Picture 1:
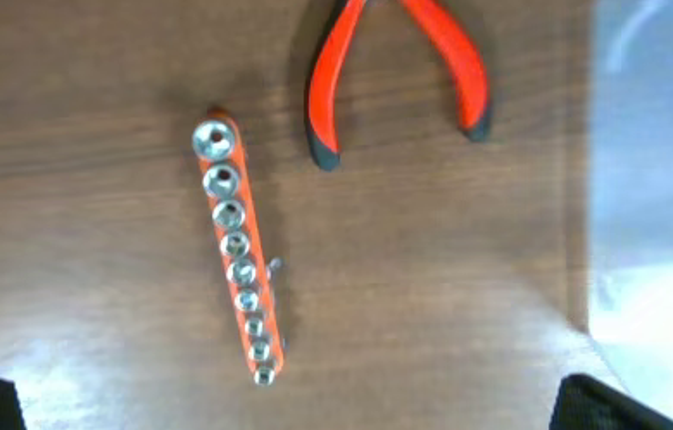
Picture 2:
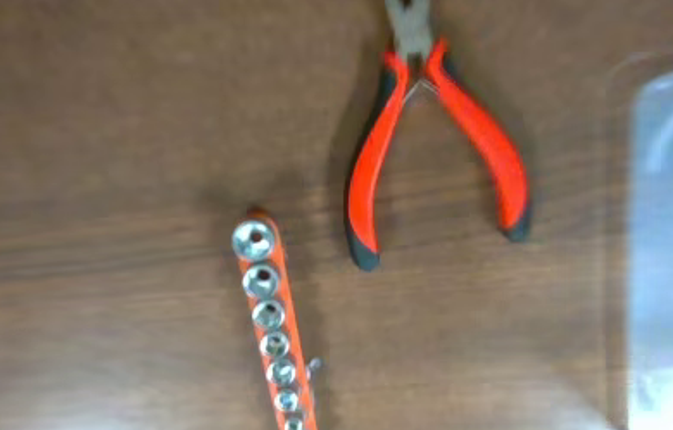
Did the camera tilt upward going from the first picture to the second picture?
Yes

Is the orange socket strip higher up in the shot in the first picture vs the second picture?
Yes

